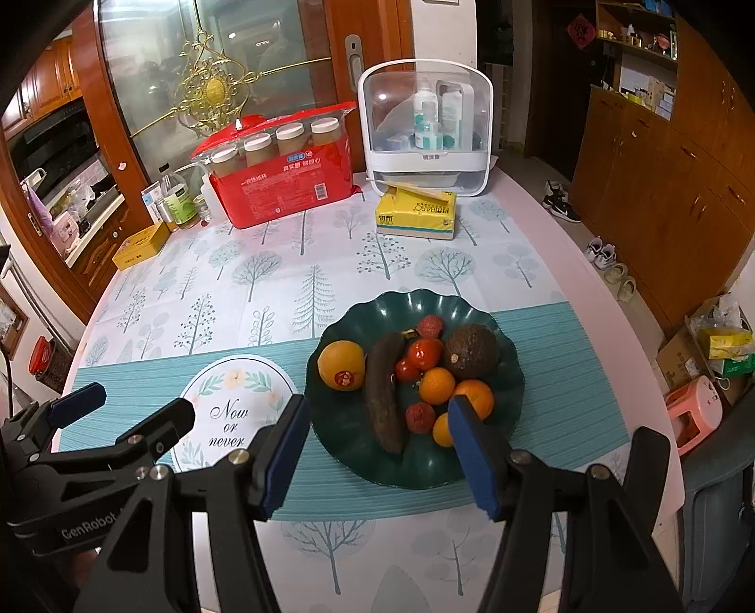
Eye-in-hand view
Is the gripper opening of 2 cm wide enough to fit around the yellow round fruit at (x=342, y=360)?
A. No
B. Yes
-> A
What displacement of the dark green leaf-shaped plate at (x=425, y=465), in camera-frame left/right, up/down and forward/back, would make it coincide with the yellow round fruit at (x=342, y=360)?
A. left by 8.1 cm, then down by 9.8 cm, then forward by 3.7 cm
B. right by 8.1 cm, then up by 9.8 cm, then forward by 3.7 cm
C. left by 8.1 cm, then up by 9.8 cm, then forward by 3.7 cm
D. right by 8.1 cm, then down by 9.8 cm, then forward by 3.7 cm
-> C
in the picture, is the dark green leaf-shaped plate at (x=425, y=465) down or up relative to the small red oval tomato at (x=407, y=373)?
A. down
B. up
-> A
